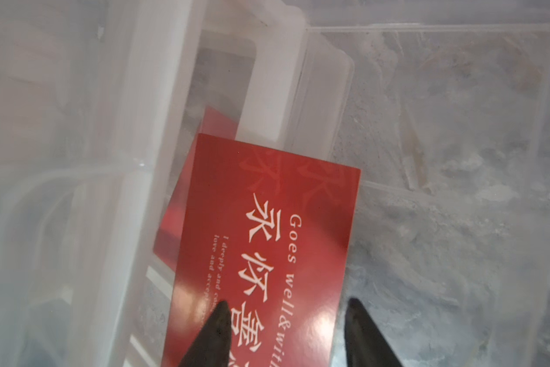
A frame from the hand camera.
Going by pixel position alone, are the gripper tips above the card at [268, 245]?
no
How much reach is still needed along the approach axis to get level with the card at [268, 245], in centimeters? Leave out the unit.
4.4
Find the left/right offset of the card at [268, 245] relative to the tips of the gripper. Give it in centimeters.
left by 1.1
